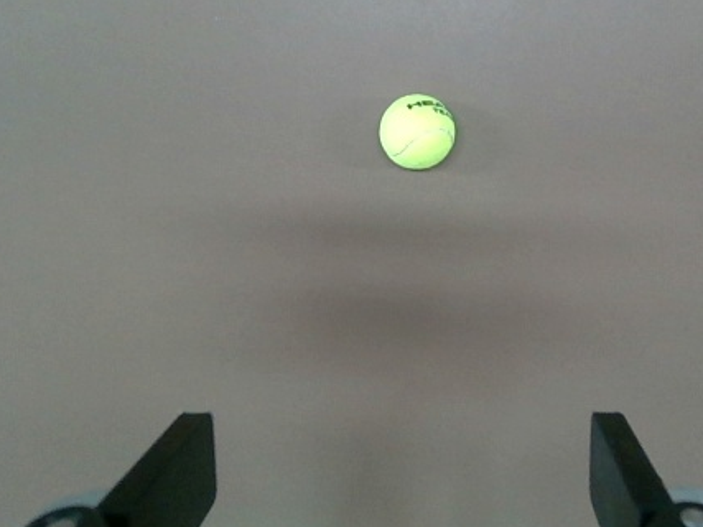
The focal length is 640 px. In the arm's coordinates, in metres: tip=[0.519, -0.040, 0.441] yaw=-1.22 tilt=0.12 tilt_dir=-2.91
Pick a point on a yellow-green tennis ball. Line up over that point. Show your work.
Yellow-green tennis ball: at (415, 132)
Spot straight below the gripper: (439, 159)
Offset right in the picture ≈ -0.018 m
Offset up in the picture ≈ 0.026 m
Picture right, in the arm's axes = (cos(yaw), sin(yaw)) = (cos(-1.22), sin(-1.22)) = (0.344, -0.939)
Picture up, in the arm's axes = (-sin(yaw), cos(yaw)) = (0.939, 0.344)
Move = offset right · picture right + offset up · picture up = -0.018 · (0.344, -0.939) + 0.026 · (0.939, 0.344) = (0.018, 0.026) m
Goal = tip + move = (0.519, -0.040) + (0.018, 0.026) = (0.537, -0.014) m
Length of the move = √(0.018² + 0.026²) = 0.032 m
Lined up before moving (within 0.02 m)? 0.032 ≥ 0.02, so no
